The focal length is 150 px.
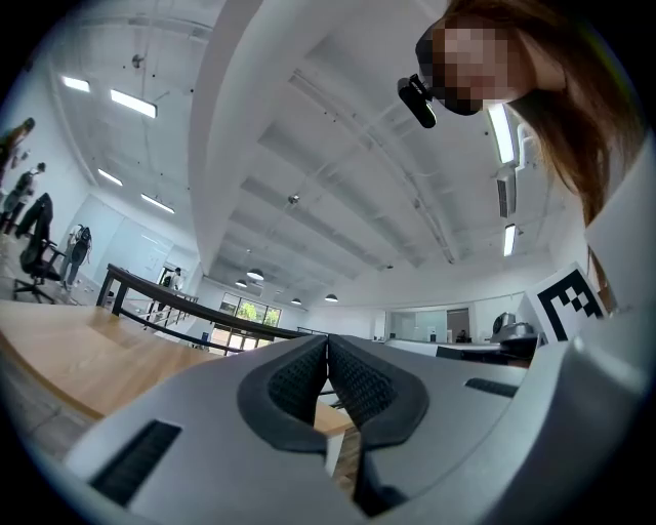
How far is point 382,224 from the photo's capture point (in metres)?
3.87

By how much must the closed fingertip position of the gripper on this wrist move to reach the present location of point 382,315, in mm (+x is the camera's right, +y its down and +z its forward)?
(2453, 2381, 6366)

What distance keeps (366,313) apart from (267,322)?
456.2 centimetres

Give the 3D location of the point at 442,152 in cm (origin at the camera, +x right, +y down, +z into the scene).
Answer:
(184.0, -174.6, 184.1)

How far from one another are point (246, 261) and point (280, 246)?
7.493ft

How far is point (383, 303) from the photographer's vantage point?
580.0 cm

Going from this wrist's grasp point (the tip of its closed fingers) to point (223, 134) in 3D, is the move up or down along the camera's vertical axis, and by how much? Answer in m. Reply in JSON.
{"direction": "up", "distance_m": 1.314}

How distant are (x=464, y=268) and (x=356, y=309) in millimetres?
4566

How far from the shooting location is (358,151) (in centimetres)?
229.4

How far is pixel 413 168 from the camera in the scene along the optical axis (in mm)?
2239

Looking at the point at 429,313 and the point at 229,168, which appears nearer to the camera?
the point at 229,168

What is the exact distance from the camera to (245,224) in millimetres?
4539

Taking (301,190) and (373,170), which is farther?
(301,190)

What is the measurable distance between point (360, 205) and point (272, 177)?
2.11 metres

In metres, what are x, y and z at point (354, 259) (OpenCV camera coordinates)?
(1.017, -0.035, 5.871)

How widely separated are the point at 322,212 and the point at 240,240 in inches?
142.68

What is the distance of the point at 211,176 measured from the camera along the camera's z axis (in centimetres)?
154.4

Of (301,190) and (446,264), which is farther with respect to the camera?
(446,264)

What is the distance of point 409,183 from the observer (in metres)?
2.29

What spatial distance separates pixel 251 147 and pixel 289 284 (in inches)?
242.95

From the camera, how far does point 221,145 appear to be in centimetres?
122.9

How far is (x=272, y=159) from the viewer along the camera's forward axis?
2684 mm

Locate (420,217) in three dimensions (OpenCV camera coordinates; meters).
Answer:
(1.991, -0.920, 2.960)

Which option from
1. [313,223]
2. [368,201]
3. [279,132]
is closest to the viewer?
[279,132]

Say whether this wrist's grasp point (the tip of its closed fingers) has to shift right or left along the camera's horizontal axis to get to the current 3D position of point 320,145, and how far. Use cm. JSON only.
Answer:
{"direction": "left", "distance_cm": 13.3}

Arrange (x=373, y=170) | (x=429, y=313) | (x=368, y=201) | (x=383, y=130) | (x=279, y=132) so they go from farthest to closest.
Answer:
(x=429, y=313) → (x=368, y=201) → (x=373, y=170) → (x=279, y=132) → (x=383, y=130)

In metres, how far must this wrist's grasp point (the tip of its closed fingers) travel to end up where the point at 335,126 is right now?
2.84
